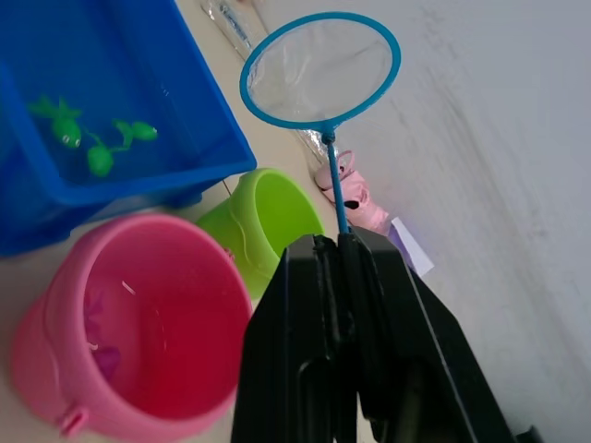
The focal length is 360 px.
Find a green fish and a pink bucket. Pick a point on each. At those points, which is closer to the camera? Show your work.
Green fish: at (65, 126), depth ≈ 25.3 cm
Pink bucket: at (127, 350), depth ≈ 22.2 cm
Comparison: 22.2 < 25.3
Closer to the camera: pink bucket
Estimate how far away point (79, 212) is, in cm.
19.0
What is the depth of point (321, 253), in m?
0.08
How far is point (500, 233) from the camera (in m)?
0.71
